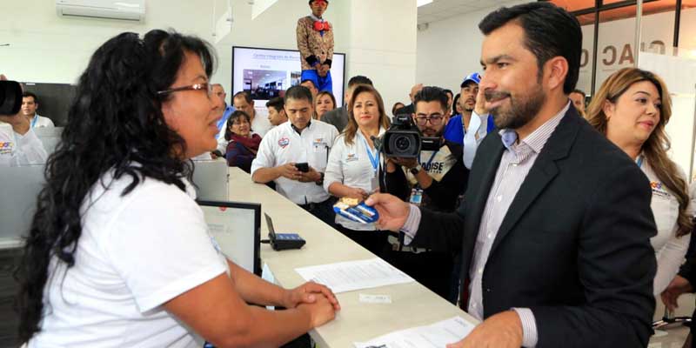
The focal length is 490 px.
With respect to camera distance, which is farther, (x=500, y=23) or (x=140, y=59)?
(x=500, y=23)

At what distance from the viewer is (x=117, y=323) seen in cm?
103

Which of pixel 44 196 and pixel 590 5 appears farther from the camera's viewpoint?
pixel 590 5

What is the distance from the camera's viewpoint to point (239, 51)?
26.8ft

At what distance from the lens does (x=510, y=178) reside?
57.2 inches

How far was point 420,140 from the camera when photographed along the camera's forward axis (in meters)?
2.42

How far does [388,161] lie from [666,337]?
2167 mm

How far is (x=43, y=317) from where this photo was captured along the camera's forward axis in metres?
1.07

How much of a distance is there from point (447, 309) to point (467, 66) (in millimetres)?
10363

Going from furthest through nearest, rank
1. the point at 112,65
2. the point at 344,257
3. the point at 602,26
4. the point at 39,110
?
the point at 602,26 → the point at 39,110 → the point at 344,257 → the point at 112,65

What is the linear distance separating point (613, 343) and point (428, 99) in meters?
1.88

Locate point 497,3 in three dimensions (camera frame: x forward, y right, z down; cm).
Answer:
(1013, 308, -351)

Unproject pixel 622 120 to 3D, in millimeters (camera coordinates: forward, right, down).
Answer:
(2297, 1283, -250)

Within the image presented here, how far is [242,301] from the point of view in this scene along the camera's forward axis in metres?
1.07

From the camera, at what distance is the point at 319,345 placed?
4.40 ft

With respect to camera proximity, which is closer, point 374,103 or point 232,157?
point 374,103

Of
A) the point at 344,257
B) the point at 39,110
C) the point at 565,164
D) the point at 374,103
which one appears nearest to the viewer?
the point at 565,164

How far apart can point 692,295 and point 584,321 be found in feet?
11.5

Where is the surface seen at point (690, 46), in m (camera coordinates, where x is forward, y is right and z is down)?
(7.68, 5.35, -1.99)

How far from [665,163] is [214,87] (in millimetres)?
2074

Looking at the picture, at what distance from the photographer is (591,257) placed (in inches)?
45.0

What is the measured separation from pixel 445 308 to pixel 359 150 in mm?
1830

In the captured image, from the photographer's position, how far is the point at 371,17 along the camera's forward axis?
7.39m
